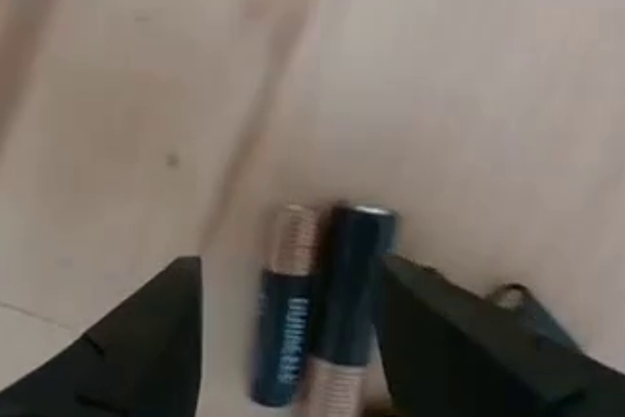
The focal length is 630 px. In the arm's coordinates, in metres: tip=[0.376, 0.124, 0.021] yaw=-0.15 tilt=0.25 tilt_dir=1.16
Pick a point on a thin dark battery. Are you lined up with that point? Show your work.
Thin dark battery: pixel (286, 294)
Spot straight below the gripper: (274, 248)
Gap right in the image ≈ 0.002 m
Gap up in the image ≈ -0.009 m
Image right, in the arm's axes = (cos(yaw), sin(yaw)) = (cos(-0.15), sin(-0.15)) = (0.989, -0.149)
Image up, in the arm's axes = (-sin(yaw), cos(yaw)) = (0.149, 0.989)
Move = gap right × image right + gap up × image up = 0.002 × (0.989, -0.149) + (-0.009) × (0.149, 0.989) = (0.001, -0.009) m
New position = tip + move = (0.376, 0.124) + (0.001, -0.009) = (0.377, 0.115) m
Length of the move = √(0.001² + (-0.009)²) = 0.009 m
Lined up (within 0.02 m)? 0.009 < 0.02, so yes
